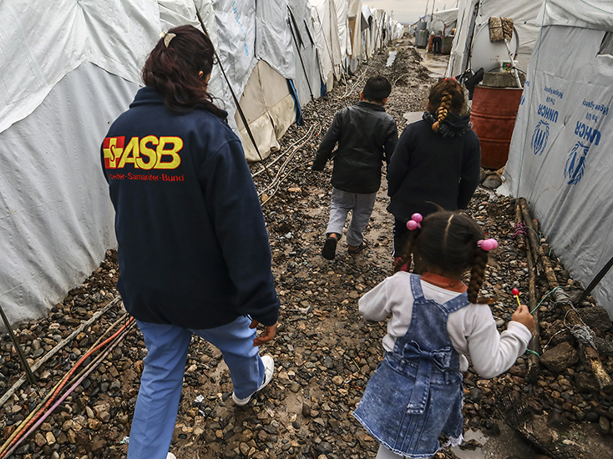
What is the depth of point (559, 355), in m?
2.854
